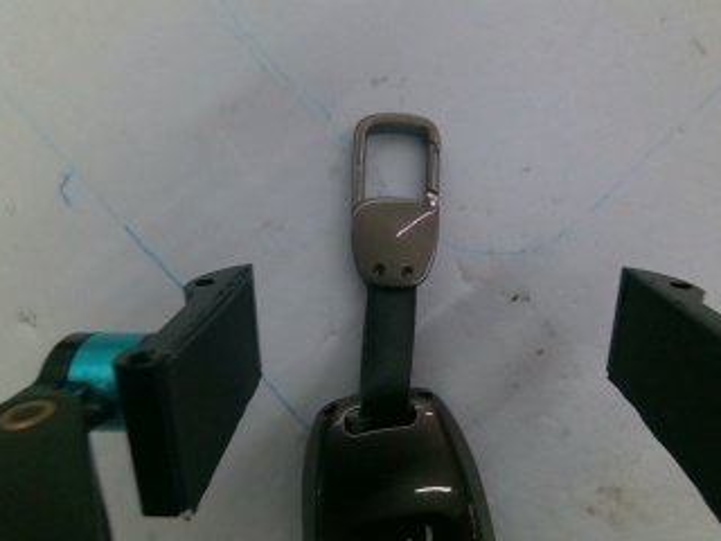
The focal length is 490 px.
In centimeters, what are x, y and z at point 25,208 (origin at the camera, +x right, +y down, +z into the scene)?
(-8.1, -1.5, 12.2)

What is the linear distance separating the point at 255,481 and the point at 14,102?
0.361 feet

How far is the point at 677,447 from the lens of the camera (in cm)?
7.6

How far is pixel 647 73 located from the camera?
0.12 metres

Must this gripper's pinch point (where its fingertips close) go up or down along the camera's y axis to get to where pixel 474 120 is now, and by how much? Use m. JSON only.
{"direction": "up", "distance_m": 0.045}

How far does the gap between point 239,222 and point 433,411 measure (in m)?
0.06

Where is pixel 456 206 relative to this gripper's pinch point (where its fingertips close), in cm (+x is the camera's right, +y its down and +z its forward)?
(0.8, -2.2, 0.9)

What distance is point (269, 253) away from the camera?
12.0cm

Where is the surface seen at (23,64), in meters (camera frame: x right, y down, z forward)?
(-0.084, -0.052, 0.125)

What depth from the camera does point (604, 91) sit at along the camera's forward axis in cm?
12.4

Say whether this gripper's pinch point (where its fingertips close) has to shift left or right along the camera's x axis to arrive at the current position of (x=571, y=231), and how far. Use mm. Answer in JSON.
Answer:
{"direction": "right", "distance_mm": 37}

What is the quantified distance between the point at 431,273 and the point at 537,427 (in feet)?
0.15

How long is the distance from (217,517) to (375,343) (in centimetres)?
5.5

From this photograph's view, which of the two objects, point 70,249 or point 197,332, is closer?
point 197,332

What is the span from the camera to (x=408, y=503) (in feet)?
0.32

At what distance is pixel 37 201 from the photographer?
12.2 centimetres

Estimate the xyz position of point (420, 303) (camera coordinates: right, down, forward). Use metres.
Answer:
(0.015, 0.008, 0.119)

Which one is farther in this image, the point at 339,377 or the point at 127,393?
the point at 339,377

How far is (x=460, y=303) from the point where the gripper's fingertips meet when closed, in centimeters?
1.1

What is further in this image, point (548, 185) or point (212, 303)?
point (548, 185)

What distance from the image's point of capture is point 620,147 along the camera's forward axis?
0.12m

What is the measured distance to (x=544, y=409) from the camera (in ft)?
0.38

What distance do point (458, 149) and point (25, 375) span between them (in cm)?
11.7

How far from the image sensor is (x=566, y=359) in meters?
0.12
